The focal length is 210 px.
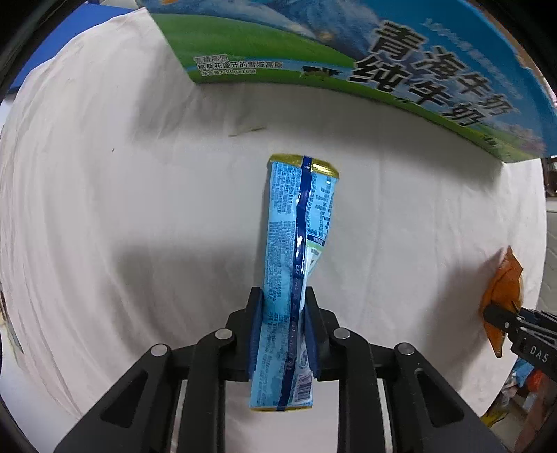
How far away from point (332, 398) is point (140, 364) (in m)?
0.13

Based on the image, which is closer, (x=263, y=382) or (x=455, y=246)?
(x=263, y=382)

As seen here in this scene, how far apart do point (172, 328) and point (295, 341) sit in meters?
0.08

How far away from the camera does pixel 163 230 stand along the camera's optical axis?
0.392ft

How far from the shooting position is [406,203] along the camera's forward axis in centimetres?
12.3

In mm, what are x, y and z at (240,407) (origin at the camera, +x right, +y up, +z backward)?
(-30, -127, -119)

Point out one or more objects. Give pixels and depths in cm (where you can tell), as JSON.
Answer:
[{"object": "white cloth", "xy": [139, 209], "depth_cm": 11.9}, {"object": "long light-blue snack packet", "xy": [299, 230], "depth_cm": 10.9}, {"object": "orange bag", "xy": [503, 289]}]

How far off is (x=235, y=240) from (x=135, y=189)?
0.263 ft

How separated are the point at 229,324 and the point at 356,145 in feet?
0.41

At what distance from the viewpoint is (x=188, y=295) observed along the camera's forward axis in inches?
4.72

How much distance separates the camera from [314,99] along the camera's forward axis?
120 millimetres

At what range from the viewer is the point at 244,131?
0.393 ft

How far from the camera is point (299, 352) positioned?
0.10m

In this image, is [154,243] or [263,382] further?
[154,243]

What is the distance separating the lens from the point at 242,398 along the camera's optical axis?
119mm

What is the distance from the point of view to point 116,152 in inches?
4.67

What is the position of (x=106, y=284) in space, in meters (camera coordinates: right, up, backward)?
(-0.129, -0.037, -0.118)
